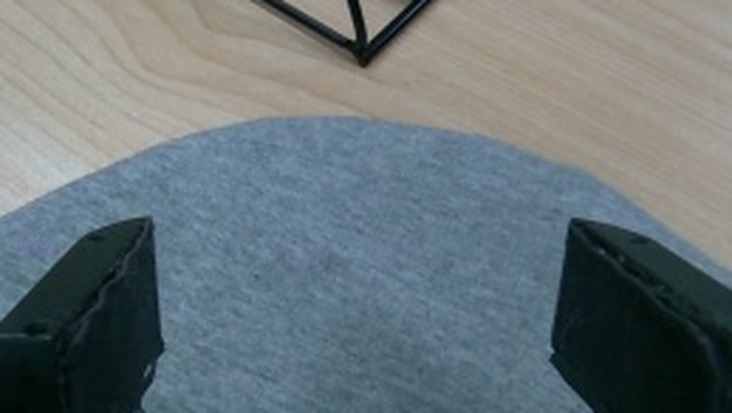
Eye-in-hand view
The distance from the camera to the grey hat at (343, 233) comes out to 15.4 cm.
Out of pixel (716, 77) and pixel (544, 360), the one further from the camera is pixel (716, 77).
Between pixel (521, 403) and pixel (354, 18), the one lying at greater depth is pixel (354, 18).
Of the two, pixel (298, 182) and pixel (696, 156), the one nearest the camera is pixel (298, 182).
